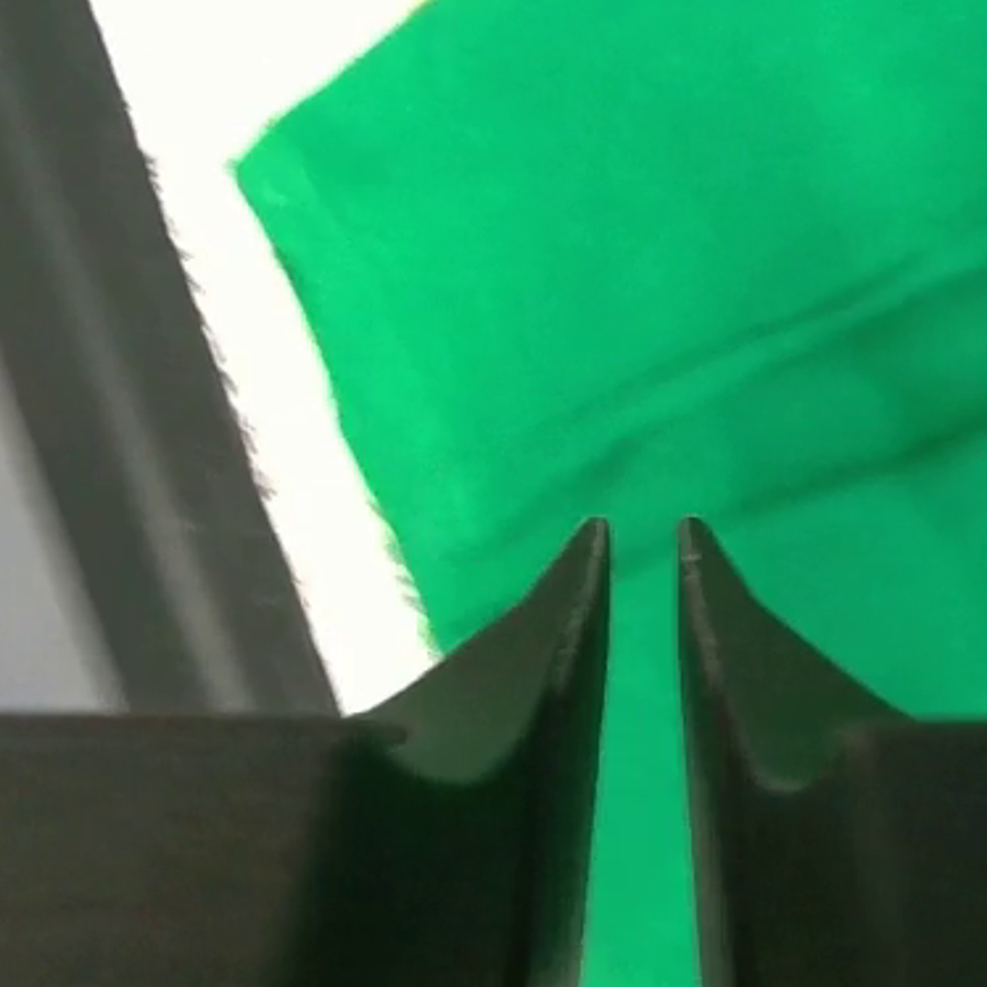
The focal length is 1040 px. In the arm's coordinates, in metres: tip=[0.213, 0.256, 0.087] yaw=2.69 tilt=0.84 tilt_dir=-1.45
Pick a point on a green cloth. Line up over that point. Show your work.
Green cloth: pixel (946, 183)
Where the gripper would land: (834, 441)
Offset right in the image ~ 0.020 m
Offset up in the image ~ 0.051 m
Image right, in the arm's axes = (cos(yaw), sin(yaw)) = (cos(2.69), sin(2.69)) = (-0.900, 0.436)
Image up, in the arm's axes = (-sin(yaw), cos(yaw)) = (-0.436, -0.900)
Move = offset right * image right + offset up * image up = 0.020 * (-0.900, 0.436) + 0.051 * (-0.436, -0.900) = (-0.040, -0.037) m
Target = tip + move = (0.213, 0.256) + (-0.040, -0.037) = (0.173, 0.219) m
Distance to move = sqrt((-0.040)**2 + (-0.037)**2) = 0.054 m
Lined up before moving (within 0.02 m)? 0.054 >= 0.02, so no
